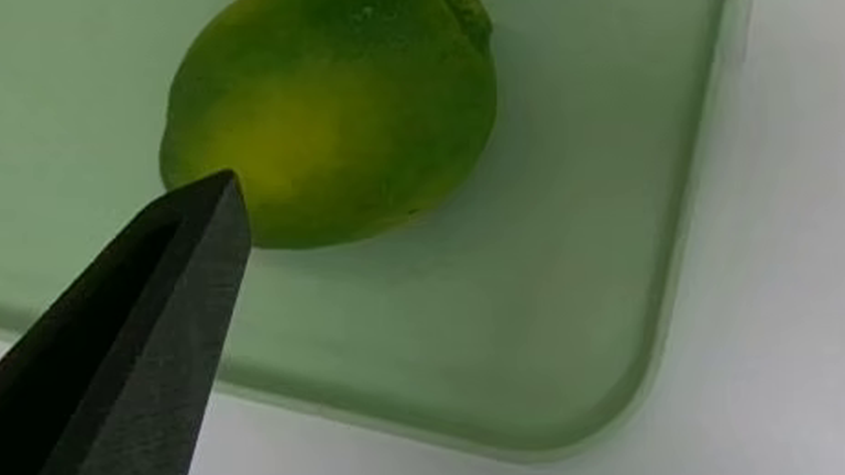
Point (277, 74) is 6.3 cm above the table.
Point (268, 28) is 6.1 cm above the table.
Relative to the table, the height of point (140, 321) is 21.8 cm.
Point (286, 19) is 6.1 cm above the table.
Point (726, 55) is 0.0 cm above the table.
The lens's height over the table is 31.3 cm.
